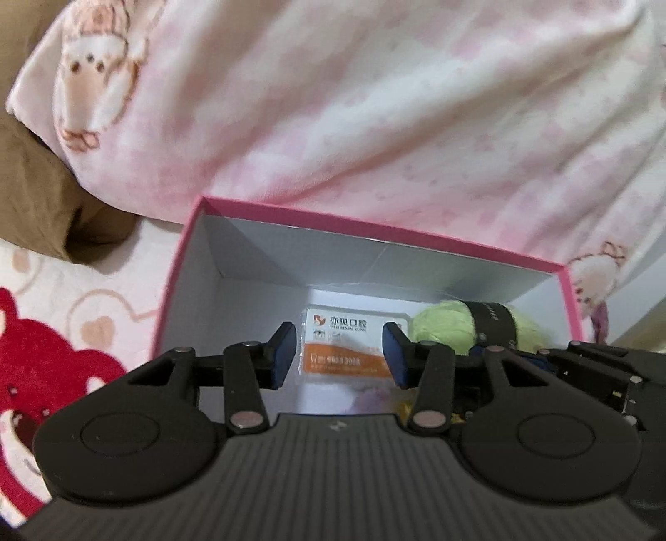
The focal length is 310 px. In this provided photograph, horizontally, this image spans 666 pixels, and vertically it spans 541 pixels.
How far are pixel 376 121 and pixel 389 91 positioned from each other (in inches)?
0.84

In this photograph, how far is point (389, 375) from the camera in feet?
0.710

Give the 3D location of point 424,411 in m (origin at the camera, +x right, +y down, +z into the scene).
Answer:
(0.020, 0.034, 0.061)

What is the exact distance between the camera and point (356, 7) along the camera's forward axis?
0.437 ft

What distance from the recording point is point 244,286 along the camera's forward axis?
0.835 feet

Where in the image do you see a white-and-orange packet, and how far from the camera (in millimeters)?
[343,343], 219 millimeters

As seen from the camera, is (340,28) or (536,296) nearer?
(340,28)

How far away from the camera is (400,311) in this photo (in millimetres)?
272

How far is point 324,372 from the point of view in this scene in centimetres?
20.8

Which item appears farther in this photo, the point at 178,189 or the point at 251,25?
the point at 178,189

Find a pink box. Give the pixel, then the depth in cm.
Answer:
[376, 232], 18.8 cm

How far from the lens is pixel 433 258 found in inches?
8.31

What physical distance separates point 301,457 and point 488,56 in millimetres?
211

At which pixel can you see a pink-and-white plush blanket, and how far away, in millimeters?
[375,104], 173 millimeters

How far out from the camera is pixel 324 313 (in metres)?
0.228

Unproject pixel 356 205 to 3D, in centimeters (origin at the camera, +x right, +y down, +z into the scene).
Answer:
(1.5, -3.8, 22.6)

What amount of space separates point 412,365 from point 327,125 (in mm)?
150

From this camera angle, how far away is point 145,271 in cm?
24.1

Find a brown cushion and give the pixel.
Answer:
(37, 200)

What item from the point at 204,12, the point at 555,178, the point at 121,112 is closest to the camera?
the point at 204,12

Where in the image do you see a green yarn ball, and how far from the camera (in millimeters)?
(447,328), 211 millimeters

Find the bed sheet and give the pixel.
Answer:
[50,341]

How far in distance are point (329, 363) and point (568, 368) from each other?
0.159m
